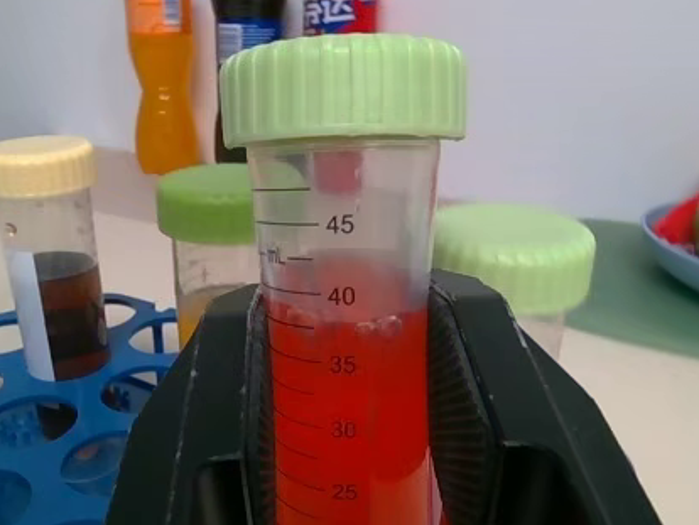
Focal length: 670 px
(1) Which sits in front relative to the camera, the spot at pixel [203, 264] or the spot at pixel [394, 483]?
Solution: The spot at pixel [394, 483] is in front.
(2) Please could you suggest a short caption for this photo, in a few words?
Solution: Gripper holding a tube of liquid
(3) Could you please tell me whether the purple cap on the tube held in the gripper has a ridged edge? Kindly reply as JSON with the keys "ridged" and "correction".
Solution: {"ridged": true, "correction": "The cap on the held tube is light green, not purple."}
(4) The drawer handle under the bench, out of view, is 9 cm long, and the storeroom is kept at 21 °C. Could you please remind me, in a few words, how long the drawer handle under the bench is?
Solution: 9 cm long
(5) What's the camera's distance to the spot at pixel [537, 220]? I need it in m. A rough figure will do.
Solution: The spot at pixel [537, 220] sits about 0.13 m away.
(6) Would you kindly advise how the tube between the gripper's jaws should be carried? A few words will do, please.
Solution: Keep it upright and grip gently.
(7) How far is the red tube at [346, 399] from me, looking through this camera? I need it in m. A rough figure will do.
Solution: It's roughly 0.09 m from the lens.
